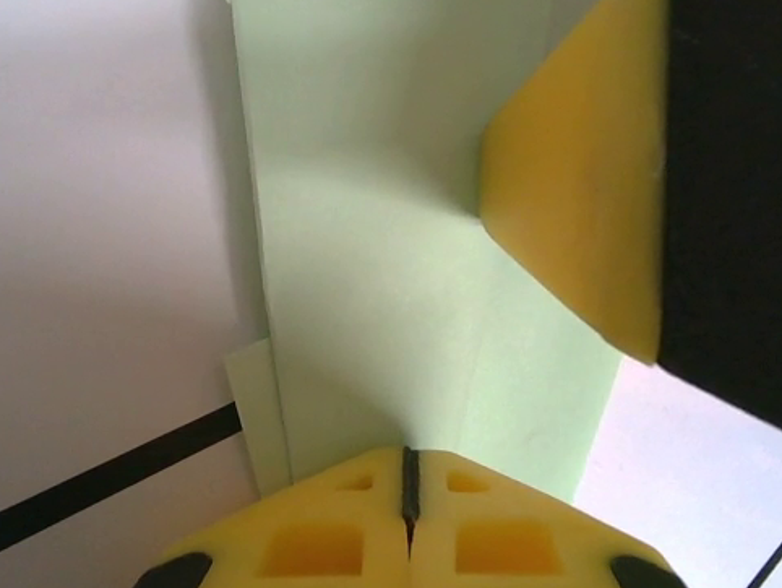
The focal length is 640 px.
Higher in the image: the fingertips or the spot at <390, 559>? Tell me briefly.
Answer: In the image, the fingertips appear higher than the spot at <390, 559>.
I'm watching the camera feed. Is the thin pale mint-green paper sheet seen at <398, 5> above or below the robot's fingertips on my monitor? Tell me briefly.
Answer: The thin pale mint-green paper sheet seen at <398, 5> appears above the robot's fingertips in the photo.
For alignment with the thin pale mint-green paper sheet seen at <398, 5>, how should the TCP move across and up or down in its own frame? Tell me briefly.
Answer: You'd move 2 millimetres left and 63 millimetres up.
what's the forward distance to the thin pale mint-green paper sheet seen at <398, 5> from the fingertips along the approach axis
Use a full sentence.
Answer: In the gripper's forward direction, the gap from the tips to the thin pale mint-green paper sheet seen at <398, 5> measures 30 millimetres.
